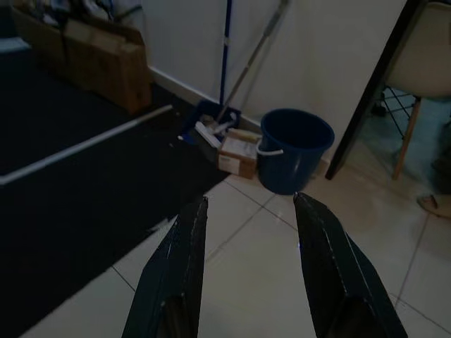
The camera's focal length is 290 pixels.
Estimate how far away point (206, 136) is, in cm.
121.2
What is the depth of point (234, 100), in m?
1.35
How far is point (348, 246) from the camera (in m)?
0.07
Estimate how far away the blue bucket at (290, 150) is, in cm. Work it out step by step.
Real size: about 23.4 cm
Opposite edges: (263, 133), (316, 168)
Apparent size = sqrt((316 - 263)^2 + (168 - 133)^2) = 64 px
Depth = focal length * real size / apparent size = 290 * 23.4 / 64 = 106.0 cm
